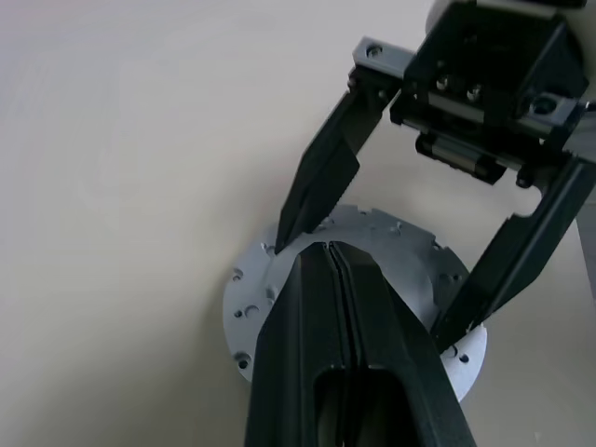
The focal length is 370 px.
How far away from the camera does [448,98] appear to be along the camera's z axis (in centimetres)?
11.2

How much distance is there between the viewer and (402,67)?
4.55 inches

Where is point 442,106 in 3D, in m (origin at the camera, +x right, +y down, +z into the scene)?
(0.046, -0.038, 0.117)

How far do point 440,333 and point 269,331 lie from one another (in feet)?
0.222

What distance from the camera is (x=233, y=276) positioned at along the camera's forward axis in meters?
0.145

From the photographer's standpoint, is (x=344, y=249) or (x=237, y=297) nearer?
(x=344, y=249)

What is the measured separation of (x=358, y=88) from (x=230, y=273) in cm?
9.6

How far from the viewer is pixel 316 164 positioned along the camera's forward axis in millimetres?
134

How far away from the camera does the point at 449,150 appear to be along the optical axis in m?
0.132

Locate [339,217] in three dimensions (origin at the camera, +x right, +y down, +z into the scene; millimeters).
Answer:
(17, -3, 151)

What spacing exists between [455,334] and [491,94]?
0.232 feet

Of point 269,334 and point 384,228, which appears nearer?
point 269,334

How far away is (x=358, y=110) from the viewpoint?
0.442 ft

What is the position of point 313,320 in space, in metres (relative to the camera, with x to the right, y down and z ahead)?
(0.003, 0.016, 0.062)

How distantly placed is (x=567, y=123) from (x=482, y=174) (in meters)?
0.031

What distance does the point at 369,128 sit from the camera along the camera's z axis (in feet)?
0.476

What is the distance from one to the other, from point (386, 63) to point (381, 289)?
0.271 ft

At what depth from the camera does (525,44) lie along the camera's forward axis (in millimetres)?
98

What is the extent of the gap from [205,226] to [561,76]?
15.1 cm

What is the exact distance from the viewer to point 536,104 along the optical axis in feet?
0.331

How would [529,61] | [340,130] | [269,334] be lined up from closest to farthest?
[269,334], [529,61], [340,130]

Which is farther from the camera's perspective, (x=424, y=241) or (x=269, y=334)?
(x=424, y=241)

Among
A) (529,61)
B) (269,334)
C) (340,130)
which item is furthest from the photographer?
(340,130)
